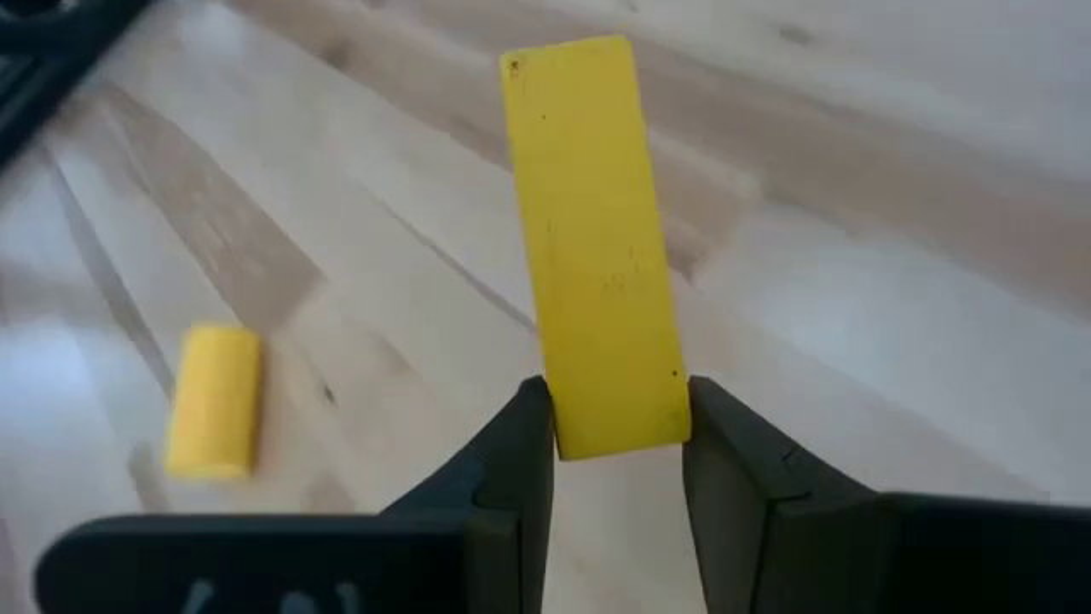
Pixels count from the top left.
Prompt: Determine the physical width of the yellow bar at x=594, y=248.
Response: Around 25 millimeters

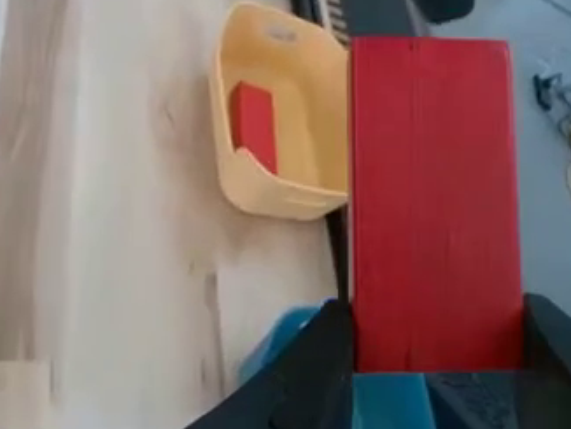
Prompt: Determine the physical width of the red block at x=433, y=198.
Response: Around 31 millimeters

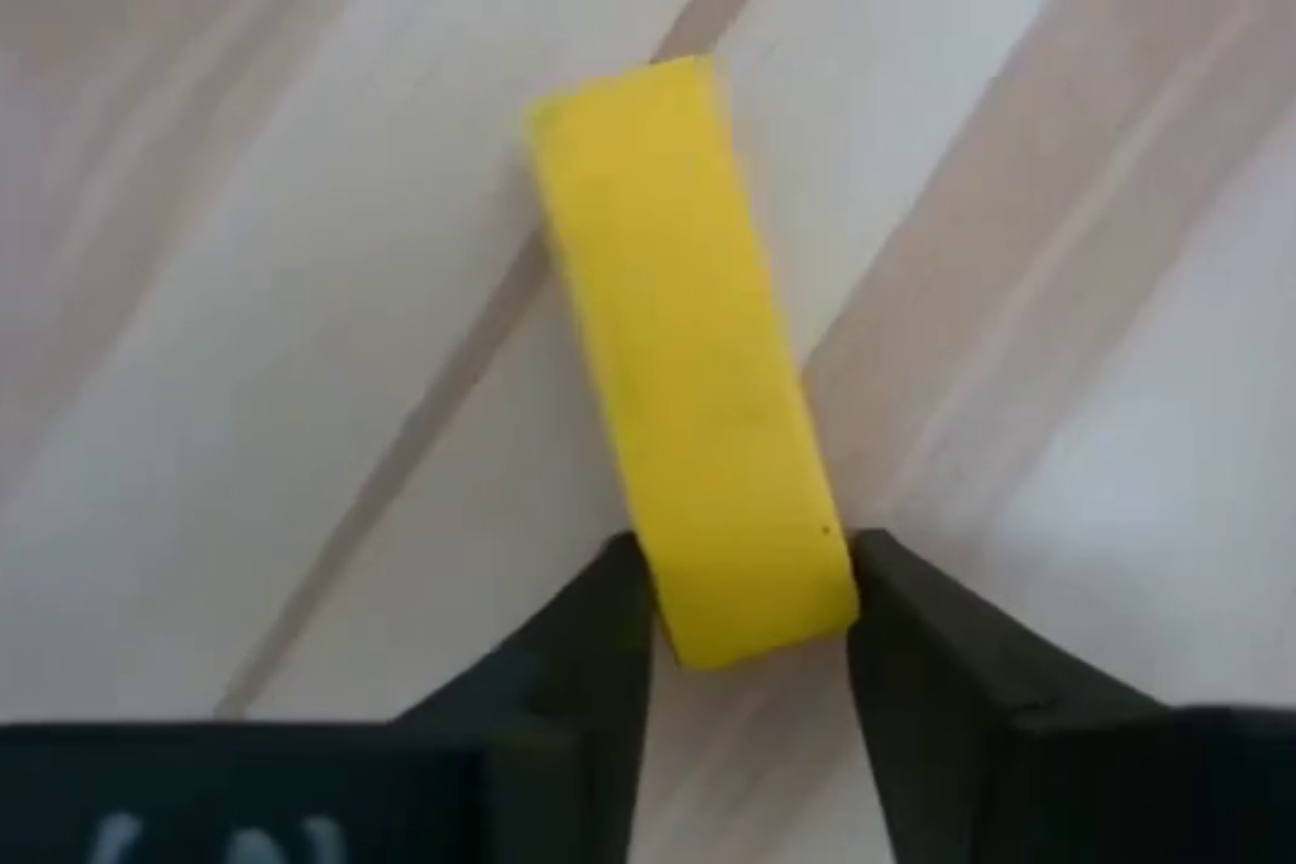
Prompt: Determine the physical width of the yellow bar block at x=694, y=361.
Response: Around 24 millimeters

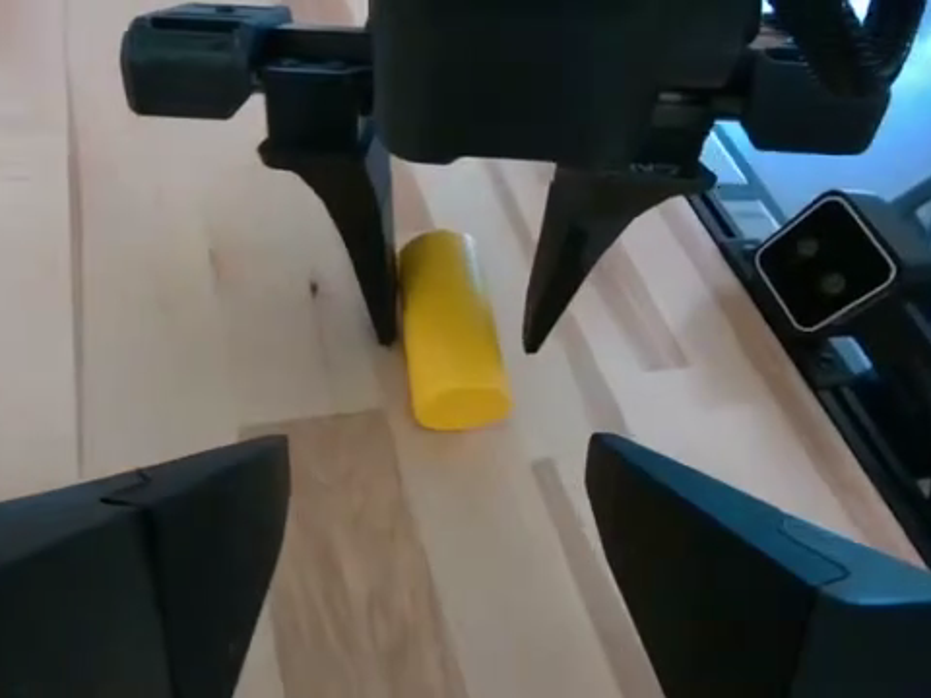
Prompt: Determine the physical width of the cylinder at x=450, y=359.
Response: Around 30 millimeters

